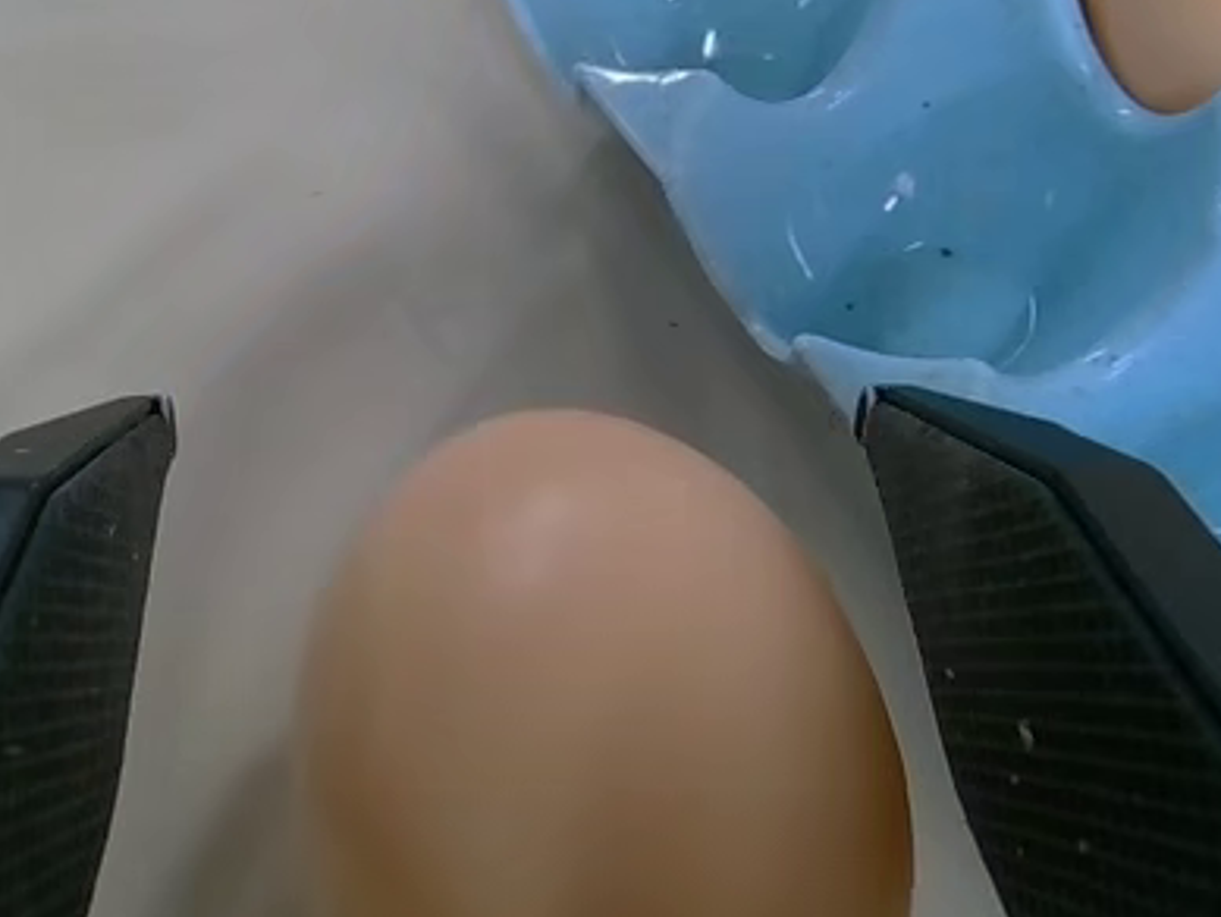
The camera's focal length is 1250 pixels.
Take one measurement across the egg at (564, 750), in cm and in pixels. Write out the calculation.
Physical size ≈ 4.1 cm
Edges: (299, 750), (896, 750)
Size in the image = 896 - 299 = 597 px
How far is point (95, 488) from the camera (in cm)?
8.1
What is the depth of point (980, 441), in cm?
8.4
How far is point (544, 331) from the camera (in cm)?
14.6
